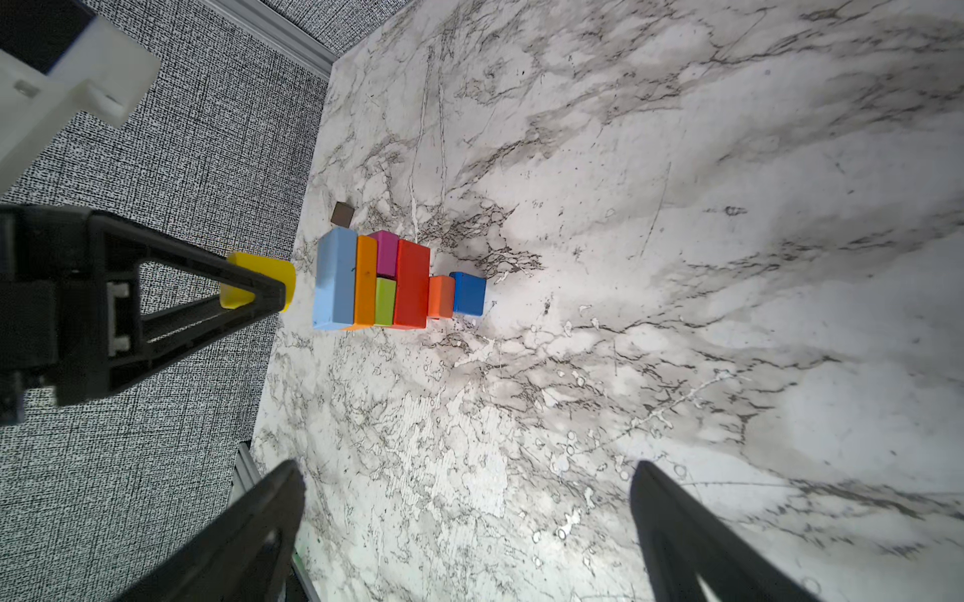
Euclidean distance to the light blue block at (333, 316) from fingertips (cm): 14.3
